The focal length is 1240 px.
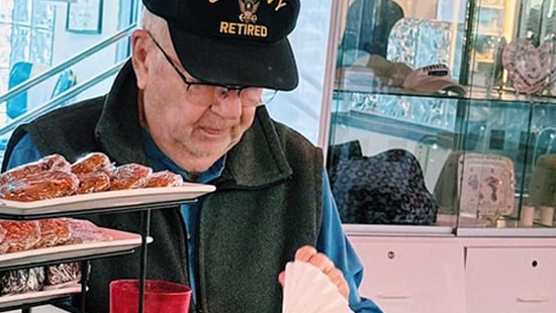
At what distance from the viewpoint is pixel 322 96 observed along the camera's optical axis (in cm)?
398

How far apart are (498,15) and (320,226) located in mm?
2195

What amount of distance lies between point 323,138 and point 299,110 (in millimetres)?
131

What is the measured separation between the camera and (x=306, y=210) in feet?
7.56

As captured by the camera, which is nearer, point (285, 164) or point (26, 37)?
point (285, 164)

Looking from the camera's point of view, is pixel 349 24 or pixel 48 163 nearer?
pixel 48 163

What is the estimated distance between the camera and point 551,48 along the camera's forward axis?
4446mm

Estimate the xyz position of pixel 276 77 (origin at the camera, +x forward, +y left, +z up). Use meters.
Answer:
(2.02, 0.00, 0.13)

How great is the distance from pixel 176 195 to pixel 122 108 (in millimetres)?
948

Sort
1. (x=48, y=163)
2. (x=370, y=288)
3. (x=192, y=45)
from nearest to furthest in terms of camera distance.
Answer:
(x=48, y=163) < (x=192, y=45) < (x=370, y=288)

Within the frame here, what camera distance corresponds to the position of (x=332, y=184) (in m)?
4.17

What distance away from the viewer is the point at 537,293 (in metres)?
4.33

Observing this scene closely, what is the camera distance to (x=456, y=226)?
426 cm

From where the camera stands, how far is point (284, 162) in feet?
7.56

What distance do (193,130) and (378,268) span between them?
193 cm

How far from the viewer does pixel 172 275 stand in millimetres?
2149

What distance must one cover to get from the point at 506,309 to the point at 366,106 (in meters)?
0.85

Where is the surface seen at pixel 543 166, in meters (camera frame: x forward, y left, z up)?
(4.56, -0.97, -0.04)

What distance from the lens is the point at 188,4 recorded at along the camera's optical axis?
203 cm

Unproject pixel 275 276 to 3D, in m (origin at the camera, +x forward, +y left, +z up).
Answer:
(2.26, 0.00, -0.22)

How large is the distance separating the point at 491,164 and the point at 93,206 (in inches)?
129

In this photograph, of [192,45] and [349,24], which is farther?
[349,24]

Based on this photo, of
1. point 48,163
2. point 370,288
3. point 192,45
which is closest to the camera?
point 48,163
